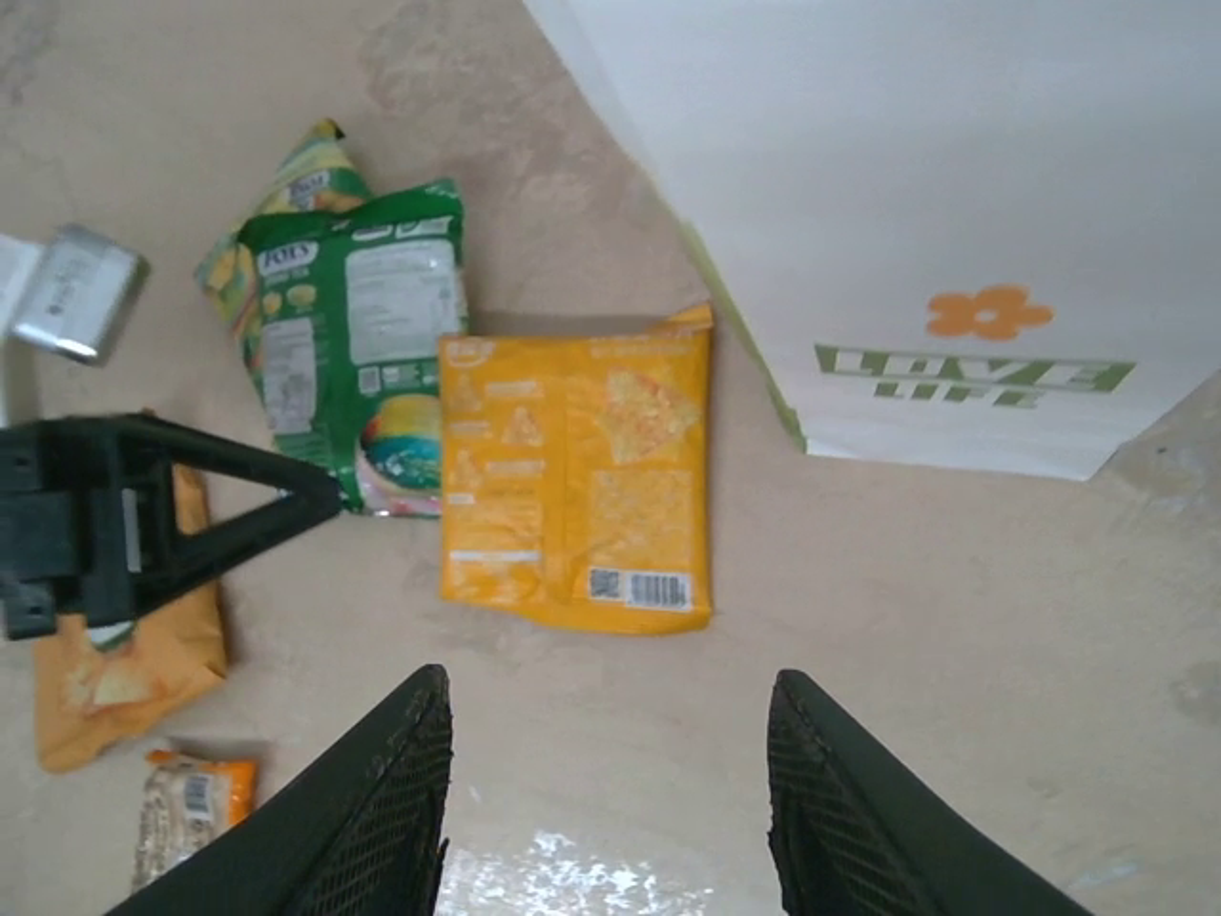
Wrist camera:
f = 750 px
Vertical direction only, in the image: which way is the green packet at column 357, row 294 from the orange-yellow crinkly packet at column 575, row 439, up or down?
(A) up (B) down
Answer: A
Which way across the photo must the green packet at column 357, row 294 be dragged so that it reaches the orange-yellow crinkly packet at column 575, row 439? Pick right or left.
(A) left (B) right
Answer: B
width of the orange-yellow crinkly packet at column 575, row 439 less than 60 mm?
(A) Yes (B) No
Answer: B
